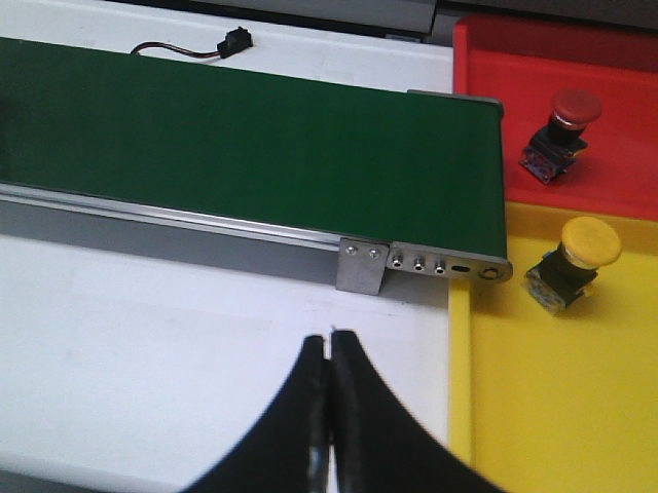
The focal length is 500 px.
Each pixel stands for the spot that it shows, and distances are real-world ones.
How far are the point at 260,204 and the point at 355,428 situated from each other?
27.9 cm

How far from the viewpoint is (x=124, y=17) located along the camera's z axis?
576 millimetres

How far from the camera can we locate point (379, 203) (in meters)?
0.350

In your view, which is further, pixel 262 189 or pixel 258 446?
pixel 262 189

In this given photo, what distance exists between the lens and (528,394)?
34.6 centimetres

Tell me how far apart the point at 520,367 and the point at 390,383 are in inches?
3.66

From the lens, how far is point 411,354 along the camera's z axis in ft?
1.189

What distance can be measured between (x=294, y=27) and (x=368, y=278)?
347 mm

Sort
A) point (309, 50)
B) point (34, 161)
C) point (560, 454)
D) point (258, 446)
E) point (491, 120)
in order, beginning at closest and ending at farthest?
1. point (258, 446)
2. point (560, 454)
3. point (34, 161)
4. point (491, 120)
5. point (309, 50)

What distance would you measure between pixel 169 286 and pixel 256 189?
0.349 ft

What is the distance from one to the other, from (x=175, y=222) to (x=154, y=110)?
0.103 m

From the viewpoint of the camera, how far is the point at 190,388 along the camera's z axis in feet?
1.130

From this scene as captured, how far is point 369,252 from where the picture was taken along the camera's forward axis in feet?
1.115

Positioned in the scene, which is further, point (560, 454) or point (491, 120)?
point (491, 120)

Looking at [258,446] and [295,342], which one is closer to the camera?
[258,446]

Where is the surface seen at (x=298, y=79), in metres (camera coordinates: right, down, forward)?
(-0.022, -0.128, 0.417)

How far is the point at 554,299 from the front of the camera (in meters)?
0.367

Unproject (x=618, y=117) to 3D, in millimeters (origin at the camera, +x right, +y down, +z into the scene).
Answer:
(290, -116, 505)

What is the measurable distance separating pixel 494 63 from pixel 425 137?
22.3 centimetres

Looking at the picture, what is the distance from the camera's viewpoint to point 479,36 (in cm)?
55.0

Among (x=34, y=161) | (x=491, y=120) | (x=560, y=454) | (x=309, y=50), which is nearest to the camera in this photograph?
(x=560, y=454)

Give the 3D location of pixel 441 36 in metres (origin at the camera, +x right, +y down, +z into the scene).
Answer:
(0.130, -0.223, 0.572)

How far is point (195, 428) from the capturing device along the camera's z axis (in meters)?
0.330
